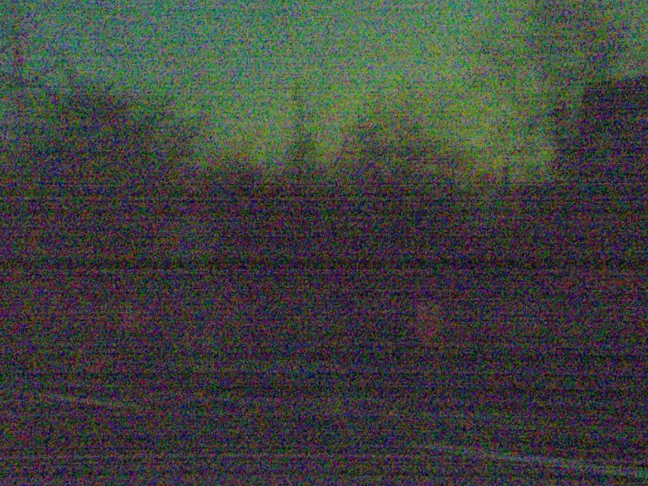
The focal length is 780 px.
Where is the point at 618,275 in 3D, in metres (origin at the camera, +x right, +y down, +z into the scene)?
(6.81, 0.75, 18.99)

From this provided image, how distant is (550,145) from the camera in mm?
23401

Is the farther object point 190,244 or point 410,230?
point 190,244

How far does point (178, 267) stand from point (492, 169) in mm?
10383

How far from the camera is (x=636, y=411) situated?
61.6 ft

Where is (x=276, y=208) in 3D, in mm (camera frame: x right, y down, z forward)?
(-1450, -1017, 23559)

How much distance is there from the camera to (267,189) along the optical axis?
23879mm

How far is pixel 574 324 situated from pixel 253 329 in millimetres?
8182

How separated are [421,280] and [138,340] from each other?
7.40m

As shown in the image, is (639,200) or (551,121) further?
(551,121)

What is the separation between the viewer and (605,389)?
1850 cm

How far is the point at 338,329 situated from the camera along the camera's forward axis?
20.3 m

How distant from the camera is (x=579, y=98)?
928 inches

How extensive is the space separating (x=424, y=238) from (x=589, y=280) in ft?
14.2

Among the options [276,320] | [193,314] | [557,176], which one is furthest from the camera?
[193,314]

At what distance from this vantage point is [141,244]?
2511 centimetres

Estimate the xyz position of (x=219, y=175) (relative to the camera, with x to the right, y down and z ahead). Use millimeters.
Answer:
(-3442, -2127, 25566)

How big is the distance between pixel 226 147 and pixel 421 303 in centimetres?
841

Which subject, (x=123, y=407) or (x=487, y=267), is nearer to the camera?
(x=487, y=267)

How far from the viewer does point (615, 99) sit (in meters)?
21.8

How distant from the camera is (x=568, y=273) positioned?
1974 centimetres

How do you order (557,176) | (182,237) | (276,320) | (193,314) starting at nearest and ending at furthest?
(557,176)
(276,320)
(193,314)
(182,237)

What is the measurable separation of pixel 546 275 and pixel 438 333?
307 centimetres
